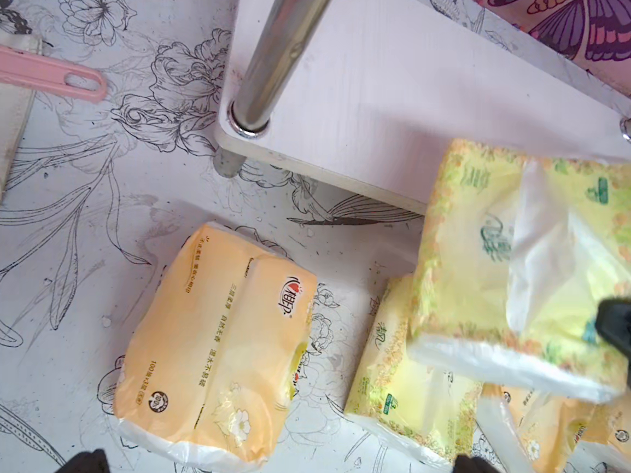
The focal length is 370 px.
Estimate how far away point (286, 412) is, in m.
0.242
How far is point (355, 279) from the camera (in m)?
0.331
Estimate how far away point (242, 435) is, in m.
0.220
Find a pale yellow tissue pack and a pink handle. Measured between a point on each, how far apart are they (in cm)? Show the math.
Pale yellow tissue pack: at (220, 338), depth: about 23.0 cm
Pink handle: at (23, 69), depth: about 25.7 cm
Gap in the image plane: about 22.2 cm
Depth gap = 25.7 - 23.0 = 2.7 cm
Straight-line distance = sqrt(gap in the image plane^2 + depth gap^2) = sqrt(22.2^2 + 2.7^2) = 22.4 cm
